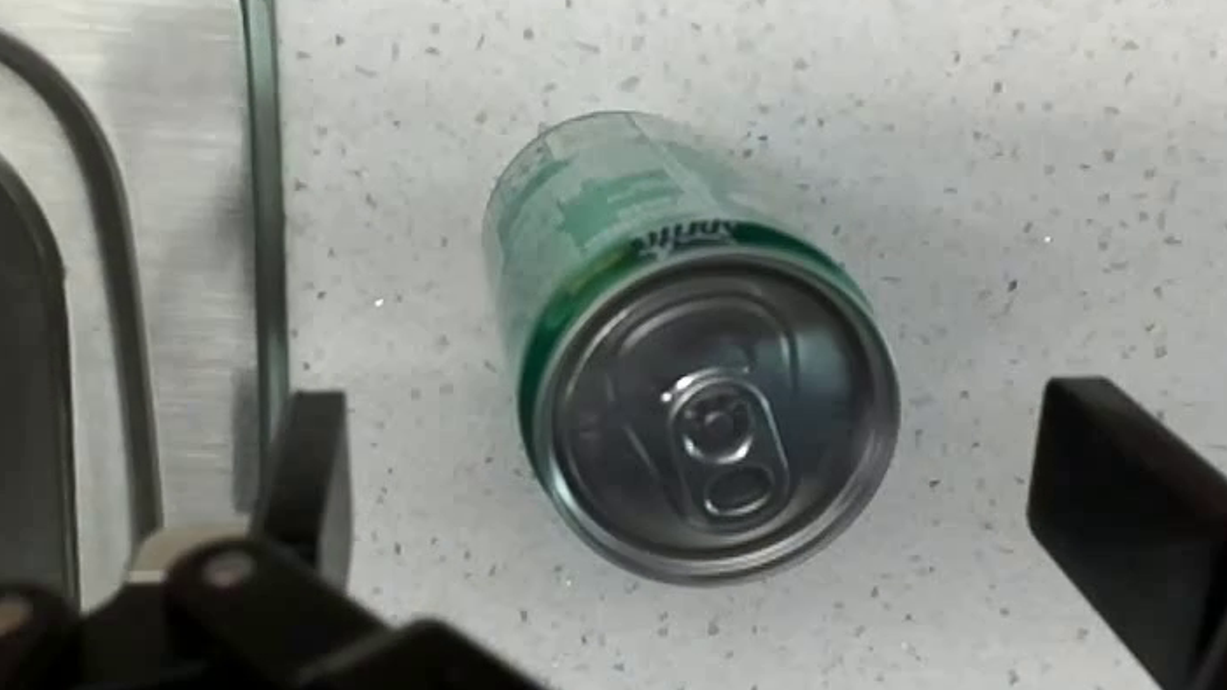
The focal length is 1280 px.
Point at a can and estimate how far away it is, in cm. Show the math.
Pixel: (692, 340)
Opposite edges: (516, 376), (868, 306)
Apparent size = √((868 − 516)² + (376 − 306)²) = 359 px
Actual size ≈ 5.2 cm
Depth = focal length × actual size / apparent size = 1280 × 5.2 / 359 = 18.5 cm
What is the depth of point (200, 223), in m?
0.28
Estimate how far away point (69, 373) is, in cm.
29.5
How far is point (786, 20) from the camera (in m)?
0.27
